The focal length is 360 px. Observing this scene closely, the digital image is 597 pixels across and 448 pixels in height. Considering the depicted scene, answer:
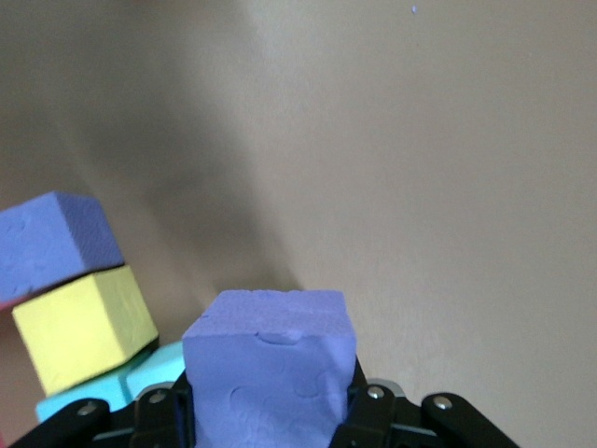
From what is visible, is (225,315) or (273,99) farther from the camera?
(273,99)

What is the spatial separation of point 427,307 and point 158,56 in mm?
317

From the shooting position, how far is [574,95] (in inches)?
12.39

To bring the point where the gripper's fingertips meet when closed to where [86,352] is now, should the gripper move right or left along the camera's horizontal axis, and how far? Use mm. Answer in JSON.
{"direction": "left", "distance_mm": 136}

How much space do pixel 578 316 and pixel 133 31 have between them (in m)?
0.46

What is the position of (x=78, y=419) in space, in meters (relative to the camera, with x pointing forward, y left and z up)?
(0.101, 0.062, -0.055)

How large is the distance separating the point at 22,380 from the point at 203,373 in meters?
0.28

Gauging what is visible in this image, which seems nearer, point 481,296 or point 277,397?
point 277,397

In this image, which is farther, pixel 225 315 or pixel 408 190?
pixel 408 190

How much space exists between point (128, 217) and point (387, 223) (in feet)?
0.72

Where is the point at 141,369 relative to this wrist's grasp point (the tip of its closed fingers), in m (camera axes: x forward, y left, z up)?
(0.092, 0.103, -0.043)

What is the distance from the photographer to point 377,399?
110 mm

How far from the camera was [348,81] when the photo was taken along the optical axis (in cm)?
31.1

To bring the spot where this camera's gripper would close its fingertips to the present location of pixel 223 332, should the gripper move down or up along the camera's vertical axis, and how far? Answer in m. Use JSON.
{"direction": "up", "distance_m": 0.025}

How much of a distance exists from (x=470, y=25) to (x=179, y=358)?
14.21 inches

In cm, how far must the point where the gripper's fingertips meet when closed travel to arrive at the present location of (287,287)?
14.3

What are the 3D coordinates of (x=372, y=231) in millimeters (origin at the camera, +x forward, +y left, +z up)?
(309, -62, -6)

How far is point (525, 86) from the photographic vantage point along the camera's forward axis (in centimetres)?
31.4

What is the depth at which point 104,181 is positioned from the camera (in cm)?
30.5

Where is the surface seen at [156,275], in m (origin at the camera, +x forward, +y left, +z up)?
(0.305, 0.122, -0.043)

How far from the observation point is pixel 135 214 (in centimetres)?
30.5

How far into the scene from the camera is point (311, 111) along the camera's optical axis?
0.31 m

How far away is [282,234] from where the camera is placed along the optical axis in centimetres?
30.7

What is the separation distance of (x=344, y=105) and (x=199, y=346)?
251 millimetres

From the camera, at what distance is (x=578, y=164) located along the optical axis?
315mm
